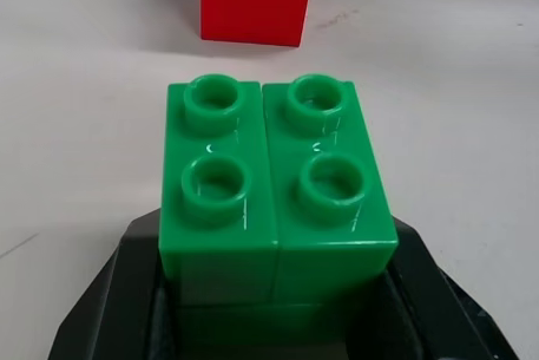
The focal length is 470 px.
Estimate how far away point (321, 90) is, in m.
0.08
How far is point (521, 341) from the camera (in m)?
0.09
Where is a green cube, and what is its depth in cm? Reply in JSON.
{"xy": [217, 234], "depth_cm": 6.6}
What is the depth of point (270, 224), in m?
0.07
